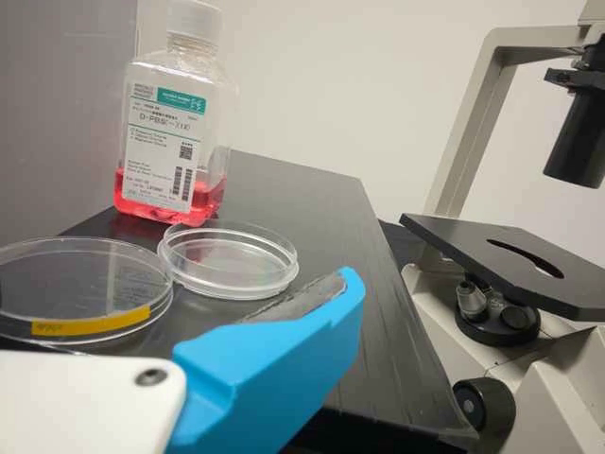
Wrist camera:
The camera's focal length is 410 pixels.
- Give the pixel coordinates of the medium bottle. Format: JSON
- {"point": [172, 132]}
